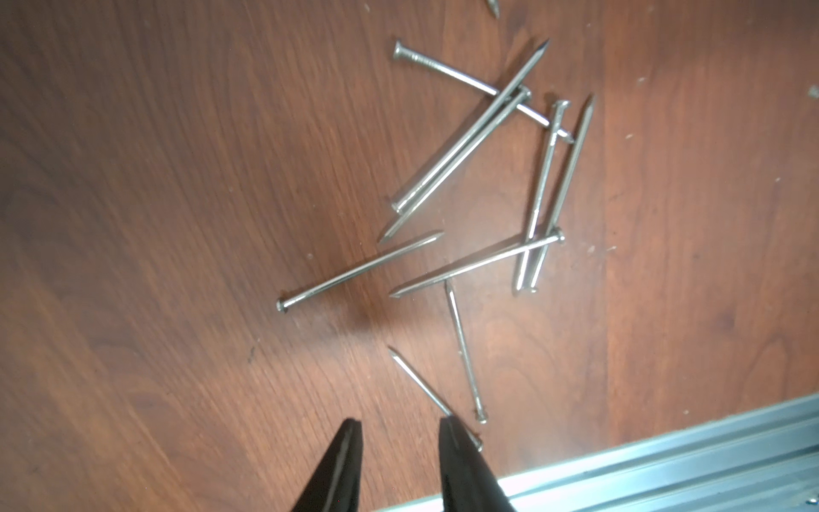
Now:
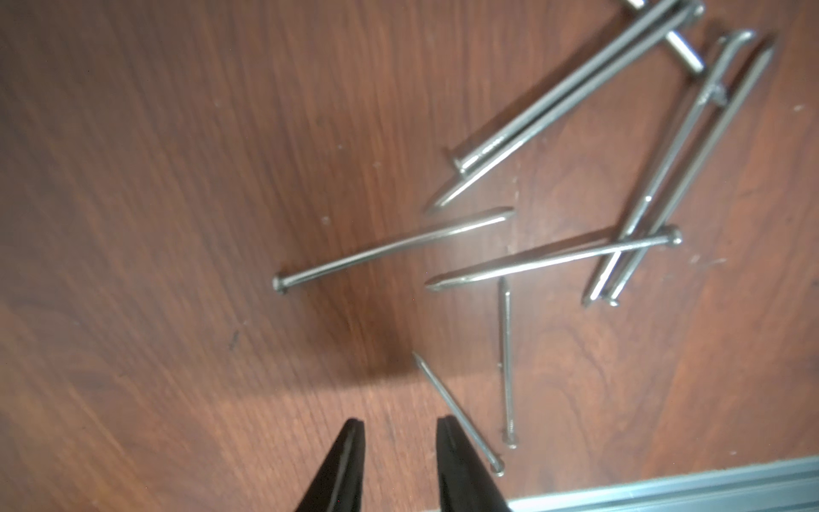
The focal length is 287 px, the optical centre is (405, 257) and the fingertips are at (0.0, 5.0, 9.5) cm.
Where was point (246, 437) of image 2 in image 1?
[266, 438]
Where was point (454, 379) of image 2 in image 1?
[426, 369]
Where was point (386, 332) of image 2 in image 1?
[365, 335]
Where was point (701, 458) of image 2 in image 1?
[659, 420]
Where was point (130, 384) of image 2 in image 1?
[175, 400]
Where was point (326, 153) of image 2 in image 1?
[305, 211]
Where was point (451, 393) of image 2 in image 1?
[426, 381]
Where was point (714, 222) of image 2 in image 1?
[597, 220]
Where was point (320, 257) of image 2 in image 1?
[309, 282]
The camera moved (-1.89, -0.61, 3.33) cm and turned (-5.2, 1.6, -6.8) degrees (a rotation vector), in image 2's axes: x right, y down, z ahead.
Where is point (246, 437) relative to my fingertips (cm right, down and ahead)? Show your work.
In image 1: (266, 438)
Lens distortion: small
Corrected for the turn = (266, 438) rotated by (5.2, -1.6, 6.8) degrees = (245, 389)
Parallax in y = 389 - 437 = -48 px
Pixels from centre = 389 - 257 = 132 px
Depth = (focal length * move down - pixels from centre * move ahead) / parallax = (287 * (-0.61) - 132 * 3.33) / (-48) = (-175.07 - 439.56) / (-48) = -614.63 / (-48) = 12.8 cm
Right of the camera ~ -7.1 cm
Down from the camera ~ 7.5 cm
Offset = (right, down, depth) - fingertips = (-7.1, 7.5, 12.8) - (0.0, 5.0, 9.5) = (-7.1, 2.5, 3.3) cm
Between the fingers? no
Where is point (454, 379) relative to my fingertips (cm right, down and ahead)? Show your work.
In image 1: (426, 369)
Lens distortion: small
Corrected for the turn = (426, 369) rotated by (5.2, -1.6, 6.8) degrees = (406, 341)
Parallax in x = 406 - 454 = -48 px
Pixels from centre = 406 - 405 = 1 px
Depth = (focal length * move right - pixels from centre * move ahead) / parallax = (287 * (-1.89) - 1 * 3.33) / (-48) = (-542.43 - 3.33) / (-48) = -545.76 / (-48) = 11.4 cm
Right of the camera ~ 2.0 cm
Down from the camera ~ 4.5 cm
Offset = (right, down, depth) - fingertips = (2.0, 4.5, 11.4) - (0.0, 5.0, 9.5) = (2.0, -0.5, 1.9) cm
Between the fingers? no
